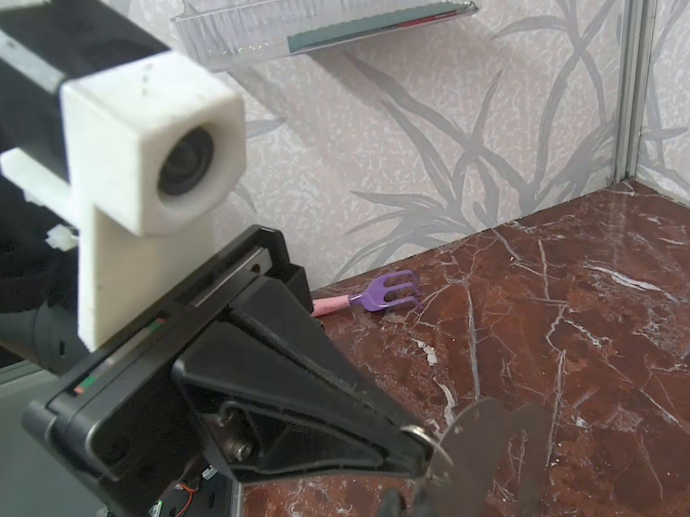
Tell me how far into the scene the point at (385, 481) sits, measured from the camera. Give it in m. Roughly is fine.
I'd say 0.39 metres.

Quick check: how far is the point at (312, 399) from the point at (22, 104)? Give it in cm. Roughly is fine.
Just about 10 centimetres.

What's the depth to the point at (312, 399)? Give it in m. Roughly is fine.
Its depth is about 0.13 metres.

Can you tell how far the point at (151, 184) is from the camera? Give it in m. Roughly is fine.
Looks like 0.09 metres.

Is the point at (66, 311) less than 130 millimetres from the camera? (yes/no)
no

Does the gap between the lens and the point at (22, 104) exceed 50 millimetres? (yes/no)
yes

